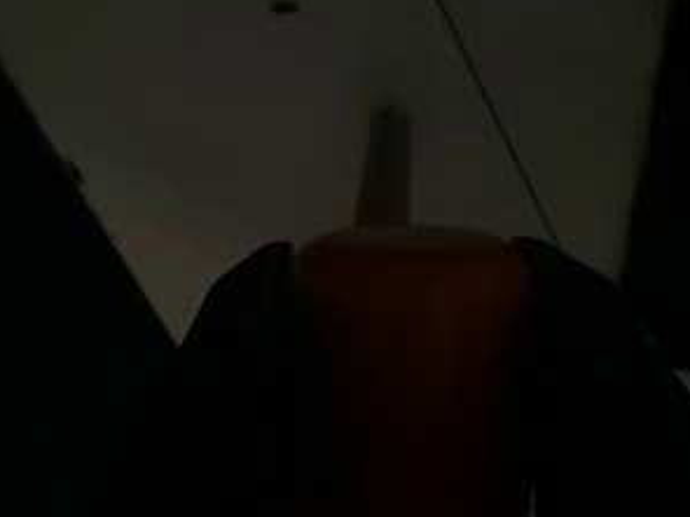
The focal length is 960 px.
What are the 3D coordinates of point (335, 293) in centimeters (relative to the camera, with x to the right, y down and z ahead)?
(-0.1, 0.3, 9.2)

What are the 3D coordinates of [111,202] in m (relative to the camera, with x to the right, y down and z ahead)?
(-0.199, -0.048, 0.807)

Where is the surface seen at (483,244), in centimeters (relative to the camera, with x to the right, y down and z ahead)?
(1.4, -0.2, 9.6)

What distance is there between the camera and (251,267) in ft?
0.32

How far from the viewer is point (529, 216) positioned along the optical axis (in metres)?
0.73

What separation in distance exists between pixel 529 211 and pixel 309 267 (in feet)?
2.17

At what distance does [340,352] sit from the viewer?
0.302ft

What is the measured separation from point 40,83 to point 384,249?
0.75 m

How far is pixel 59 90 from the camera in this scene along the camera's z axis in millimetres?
788

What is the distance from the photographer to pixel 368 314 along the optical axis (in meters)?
0.09

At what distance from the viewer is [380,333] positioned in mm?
91

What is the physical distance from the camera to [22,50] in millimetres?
780

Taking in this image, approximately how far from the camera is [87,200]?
0.81 metres

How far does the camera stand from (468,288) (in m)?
0.09
